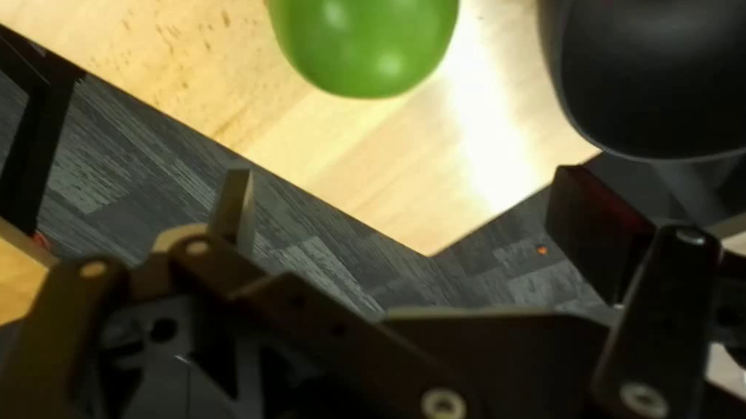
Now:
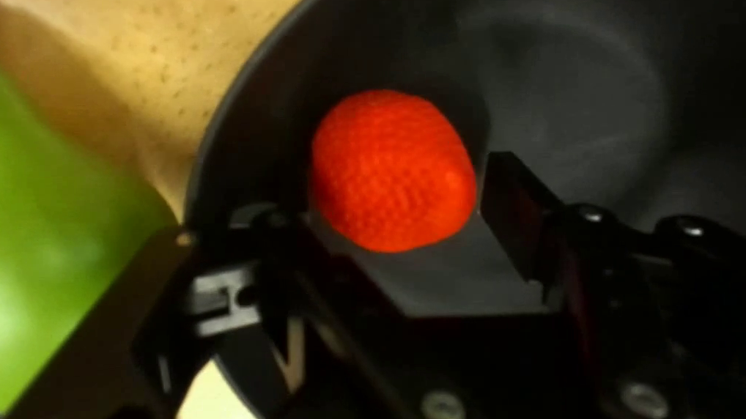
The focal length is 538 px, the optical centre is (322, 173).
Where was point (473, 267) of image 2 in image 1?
[627, 16]
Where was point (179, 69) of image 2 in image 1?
out of view
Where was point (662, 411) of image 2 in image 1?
on the gripper
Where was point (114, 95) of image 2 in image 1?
out of view
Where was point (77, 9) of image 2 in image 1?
out of view
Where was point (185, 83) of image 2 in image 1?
out of view
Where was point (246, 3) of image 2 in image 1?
out of view
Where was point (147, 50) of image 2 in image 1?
out of view
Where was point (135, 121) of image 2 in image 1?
out of view
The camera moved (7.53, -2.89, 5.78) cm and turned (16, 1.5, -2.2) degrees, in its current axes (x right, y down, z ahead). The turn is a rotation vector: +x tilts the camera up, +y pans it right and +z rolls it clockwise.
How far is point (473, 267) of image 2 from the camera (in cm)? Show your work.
Match in image 1: (627, 16)
Lens distortion: small
Corrected for the turn = (627, 16) rotated by (-16, -1.5, 2.2) degrees = (600, 182)
Shift in x = 600 - 473 = 127 px
Pixels from centre = 600 - 322 = 278 px
Depth = (focal length × move right - pixels from centre × move ahead) / shift = (538 × 7.53 - 278 × 5.78) / 127 = (4051.14 - 1606.84) / 127 = 2444.3 / 127 = 19.2 cm
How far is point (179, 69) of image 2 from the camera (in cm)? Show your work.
Match in image 1: out of view, so can't triangulate
Depth by eye ≈ 15.3 cm
